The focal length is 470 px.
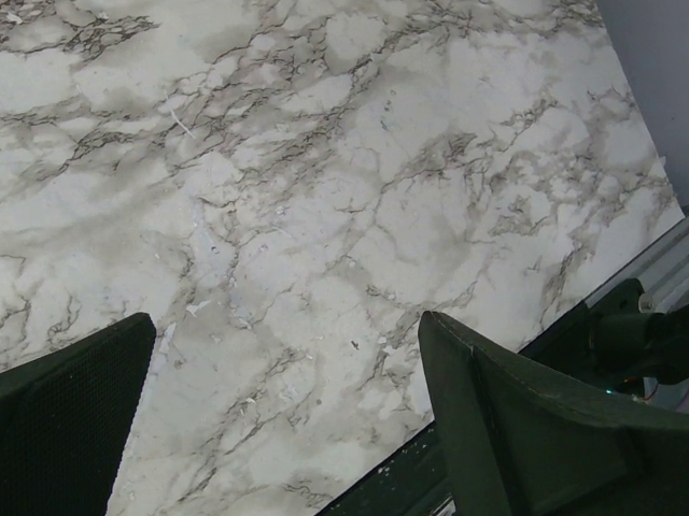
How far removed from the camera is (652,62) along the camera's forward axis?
634 millimetres

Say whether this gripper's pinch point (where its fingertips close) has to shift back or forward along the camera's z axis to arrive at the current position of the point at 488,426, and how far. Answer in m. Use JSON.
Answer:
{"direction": "back", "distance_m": 0.048}

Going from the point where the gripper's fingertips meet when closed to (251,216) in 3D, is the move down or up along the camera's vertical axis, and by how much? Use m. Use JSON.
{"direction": "up", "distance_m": 0.052}

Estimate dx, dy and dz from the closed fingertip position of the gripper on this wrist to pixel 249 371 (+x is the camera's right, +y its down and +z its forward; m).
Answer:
(-0.050, 0.061, 0.182)

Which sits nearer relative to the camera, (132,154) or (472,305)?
(132,154)

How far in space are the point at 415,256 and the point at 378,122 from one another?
12.4 centimetres

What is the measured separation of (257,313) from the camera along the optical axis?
340mm

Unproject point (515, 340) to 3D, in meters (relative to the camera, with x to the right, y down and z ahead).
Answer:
(0.163, 0.080, 0.462)

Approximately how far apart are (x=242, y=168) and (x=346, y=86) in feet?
0.42

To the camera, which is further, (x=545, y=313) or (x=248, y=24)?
(x=545, y=313)

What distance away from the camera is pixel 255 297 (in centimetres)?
34.0

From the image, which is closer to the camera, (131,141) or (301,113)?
(131,141)

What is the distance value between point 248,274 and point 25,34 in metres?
0.22

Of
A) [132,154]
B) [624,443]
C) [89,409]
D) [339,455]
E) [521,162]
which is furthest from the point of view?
[521,162]

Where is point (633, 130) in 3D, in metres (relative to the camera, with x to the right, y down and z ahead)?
(0.364, -0.161, 0.618)

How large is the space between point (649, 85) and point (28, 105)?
28.15 inches

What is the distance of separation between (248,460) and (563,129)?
48.4 centimetres

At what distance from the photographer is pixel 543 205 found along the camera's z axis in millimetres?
512

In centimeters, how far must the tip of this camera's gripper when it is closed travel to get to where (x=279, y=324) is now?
20.3

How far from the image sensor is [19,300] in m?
0.27

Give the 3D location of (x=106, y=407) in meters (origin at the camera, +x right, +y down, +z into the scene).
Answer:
(-0.058, 0.037, 0.109)

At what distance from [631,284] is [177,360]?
0.51 metres

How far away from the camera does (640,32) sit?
24.74 inches

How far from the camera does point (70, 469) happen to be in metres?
0.09

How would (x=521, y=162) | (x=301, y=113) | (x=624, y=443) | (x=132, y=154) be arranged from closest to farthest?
(x=624, y=443)
(x=132, y=154)
(x=301, y=113)
(x=521, y=162)

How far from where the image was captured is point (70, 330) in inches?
10.92

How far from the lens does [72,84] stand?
0.30 metres
